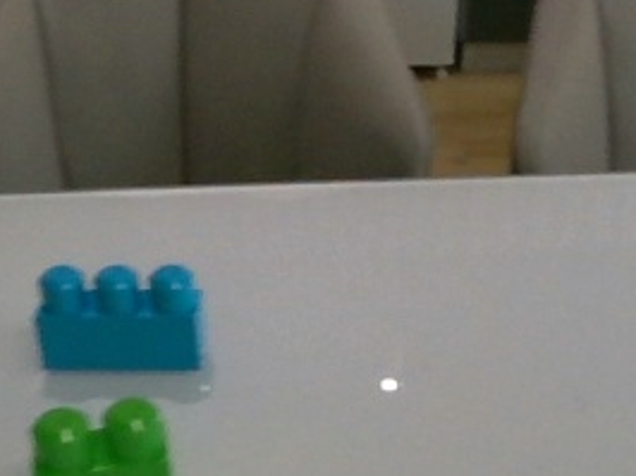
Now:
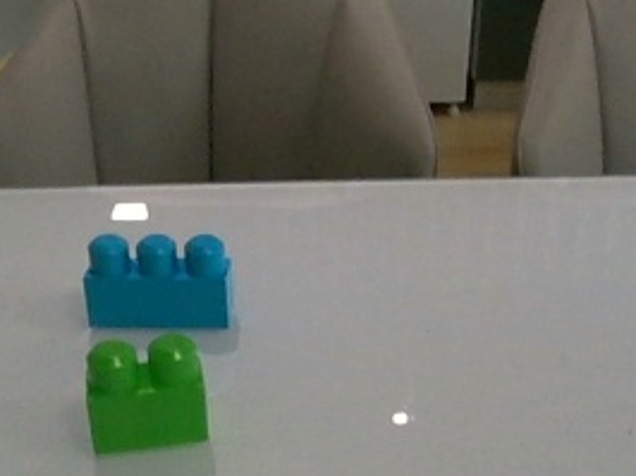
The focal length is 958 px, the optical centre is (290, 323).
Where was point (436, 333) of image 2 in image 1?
[434, 371]
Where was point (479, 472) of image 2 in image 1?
out of view
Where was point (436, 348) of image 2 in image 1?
[435, 389]
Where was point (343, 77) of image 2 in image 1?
[327, 62]
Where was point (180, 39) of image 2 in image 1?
[149, 20]
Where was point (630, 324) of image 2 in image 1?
out of view
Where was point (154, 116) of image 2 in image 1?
[122, 105]
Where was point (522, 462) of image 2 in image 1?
out of view
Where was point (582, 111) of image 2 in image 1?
[586, 96]
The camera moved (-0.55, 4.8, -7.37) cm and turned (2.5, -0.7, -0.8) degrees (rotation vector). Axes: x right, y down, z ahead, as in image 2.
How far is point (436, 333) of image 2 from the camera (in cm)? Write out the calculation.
Match in image 1: (434, 371)
Lens distortion: small
With the camera's turn undone = (434, 371) rotated by (-2.5, 0.7, 0.8) degrees = (445, 415)
Shift in y = 415 - 333 = 82 px
Pixels from centre = 415 - 323 = 92 px
Depth = (focal length * move down - pixels from centre * move ahead) / shift = (958 * 4.8 - 92 * (-7.37)) / 82 = (4598.4 - (-678.04)) / 82 = 5276.44 / 82 = 64.3 cm
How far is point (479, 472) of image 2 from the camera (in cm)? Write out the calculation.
Match in image 1: out of view, so can't triangulate
Estimated depth: about 51.2 cm
